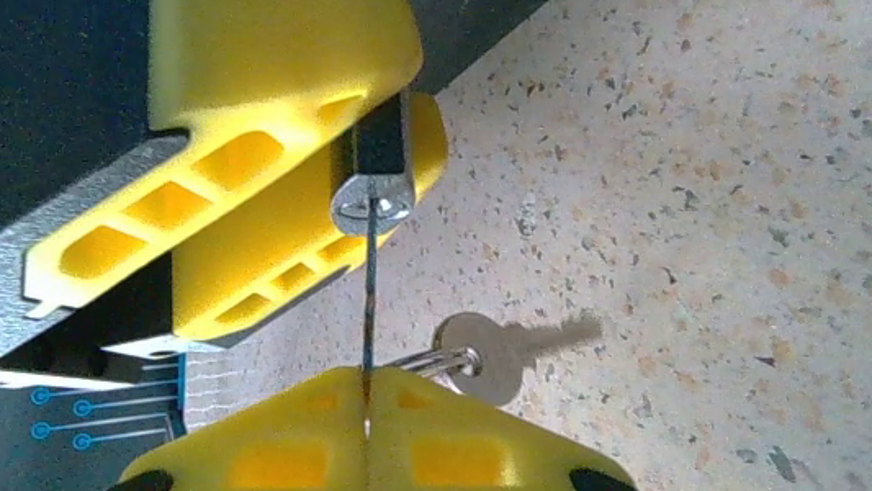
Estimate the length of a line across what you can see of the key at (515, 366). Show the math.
Physical size ≈ 1.8 cm
Edge pixels: (515, 397), (517, 325)
Size in pixels = √((517 - 515)² + (397 - 325)²) = 72 px
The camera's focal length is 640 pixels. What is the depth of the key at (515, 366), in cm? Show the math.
Distance from the camera = focal length × physical size / size in pixels = 640 × 1.8 / 72 = 16.0 cm
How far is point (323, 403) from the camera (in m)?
0.079
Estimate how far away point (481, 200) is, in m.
0.178
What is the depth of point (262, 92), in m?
0.076
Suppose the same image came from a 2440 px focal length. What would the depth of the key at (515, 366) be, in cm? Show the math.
Distance from the camera = focal length × physical size / size in pixels = 2440 × 1.8 / 72 = 61.0 cm
